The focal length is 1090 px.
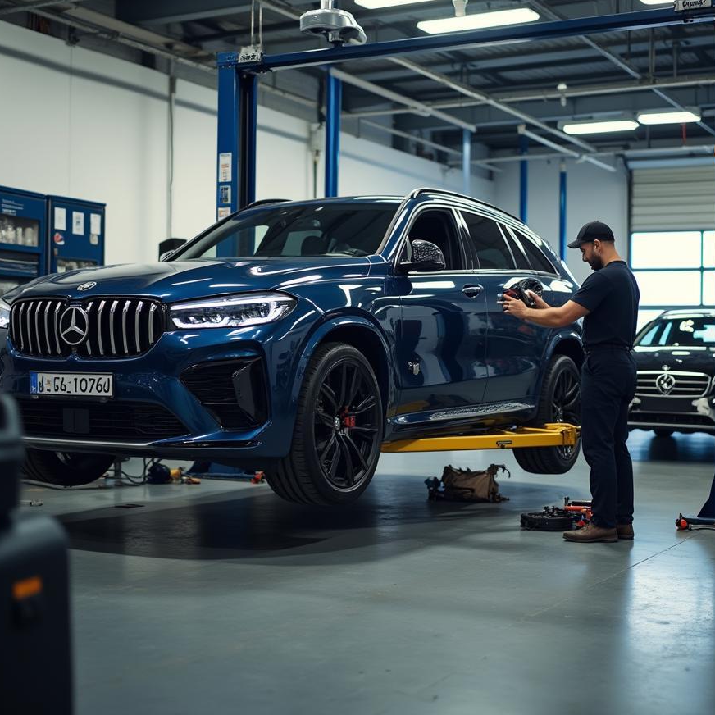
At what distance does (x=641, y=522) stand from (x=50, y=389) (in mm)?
3638

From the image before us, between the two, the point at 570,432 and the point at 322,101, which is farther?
the point at 322,101

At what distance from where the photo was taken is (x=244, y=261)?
5753mm

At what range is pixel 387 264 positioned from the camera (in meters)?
6.07

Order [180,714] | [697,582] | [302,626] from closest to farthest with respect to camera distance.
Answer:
[180,714], [302,626], [697,582]

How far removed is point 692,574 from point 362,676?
233 centimetres

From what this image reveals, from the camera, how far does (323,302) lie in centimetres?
542

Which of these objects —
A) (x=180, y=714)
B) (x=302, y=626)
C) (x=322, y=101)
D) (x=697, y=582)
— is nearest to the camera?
(x=180, y=714)

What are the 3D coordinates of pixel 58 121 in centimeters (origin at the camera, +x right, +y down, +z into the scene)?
(-390, -308, 1429)

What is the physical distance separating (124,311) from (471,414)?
2.44 m

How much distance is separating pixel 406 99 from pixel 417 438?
13909 mm

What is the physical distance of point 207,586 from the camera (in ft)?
15.5

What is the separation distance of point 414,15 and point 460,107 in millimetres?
5145

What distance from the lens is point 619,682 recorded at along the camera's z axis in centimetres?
337

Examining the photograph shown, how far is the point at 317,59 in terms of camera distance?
27.7 feet

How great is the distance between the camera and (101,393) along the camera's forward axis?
520 cm

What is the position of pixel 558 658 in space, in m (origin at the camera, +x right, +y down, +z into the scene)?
(0.67, 1.00, 3.65)

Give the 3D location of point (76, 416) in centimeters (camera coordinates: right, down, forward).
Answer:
(-136, 29, 533)

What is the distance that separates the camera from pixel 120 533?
6078 millimetres

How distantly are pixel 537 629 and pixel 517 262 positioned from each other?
390 centimetres

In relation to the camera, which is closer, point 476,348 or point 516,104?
point 476,348

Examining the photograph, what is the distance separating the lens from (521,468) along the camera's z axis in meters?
8.87

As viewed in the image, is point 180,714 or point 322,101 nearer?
point 180,714
